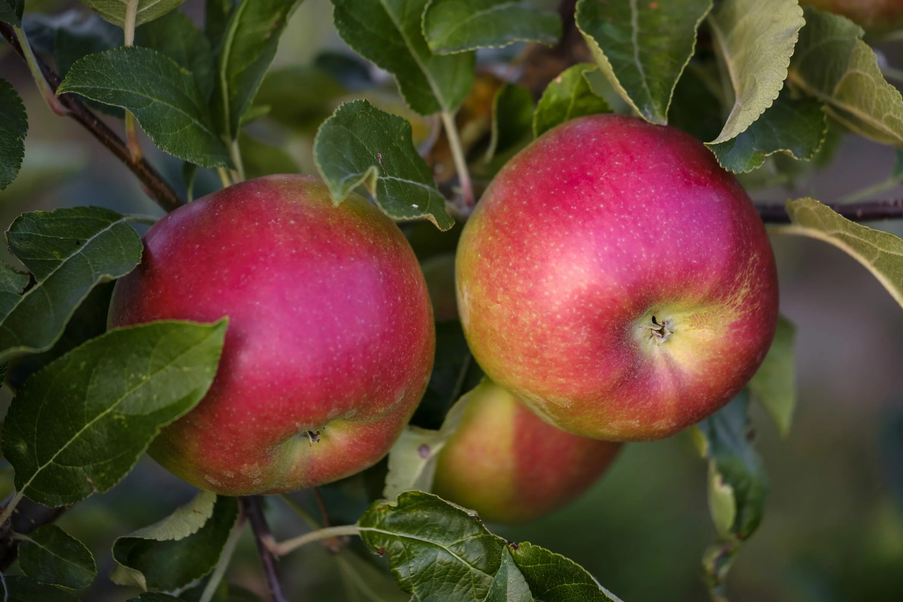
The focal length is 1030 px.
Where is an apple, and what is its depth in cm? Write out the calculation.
Position in the image: (618, 280)
Edge pixels: (520, 153), (715, 410)
Span in pixels = √((715 - 520)² + (410 - 153)²) = 323 px
Real span ≈ 7.5 cm
Depth = focal length × real span / span in pixels = 1030 × 7.5 / 323 = 23.9 cm
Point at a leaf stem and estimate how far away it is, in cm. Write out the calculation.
Position in the image: (459, 162)
Edge pixels: (447, 111), (470, 212)
Span in pixels = √((470 - 447)² + (212 - 111)²) = 104 px
Real span ≈ 2.9 cm
Depth = focal length × real span / span in pixels = 1030 × 2.9 / 104 = 28.7 cm
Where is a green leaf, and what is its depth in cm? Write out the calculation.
Position in the image: (153, 100)
Edge pixels: (86, 57), (228, 162)
Span in pixels = √((228 - 86)² + (162 - 57)²) = 177 px
Real span ≈ 4.2 cm
Depth = focal length × real span / span in pixels = 1030 × 4.2 / 177 = 24.4 cm
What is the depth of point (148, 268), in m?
0.23
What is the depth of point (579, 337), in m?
0.23
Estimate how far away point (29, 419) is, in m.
0.23
